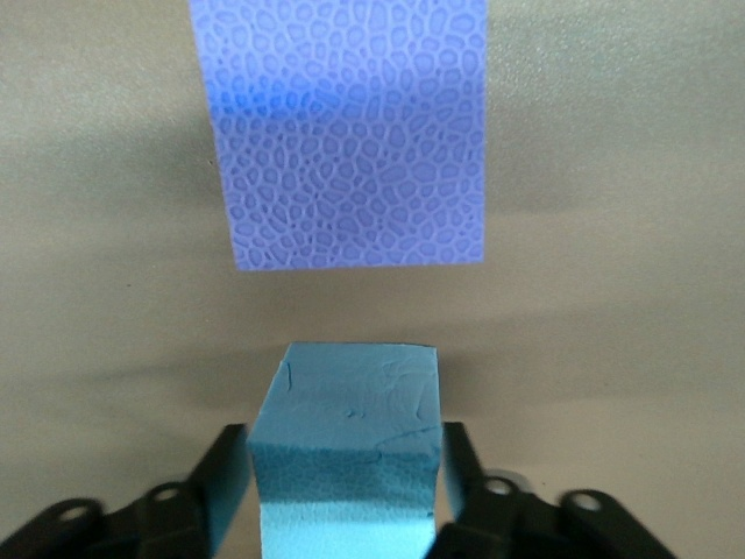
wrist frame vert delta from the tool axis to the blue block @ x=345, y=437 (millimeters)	up 14
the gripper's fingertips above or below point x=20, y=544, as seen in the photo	above
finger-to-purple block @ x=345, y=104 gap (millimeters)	120
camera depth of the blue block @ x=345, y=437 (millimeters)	139
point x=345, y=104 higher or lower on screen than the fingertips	higher
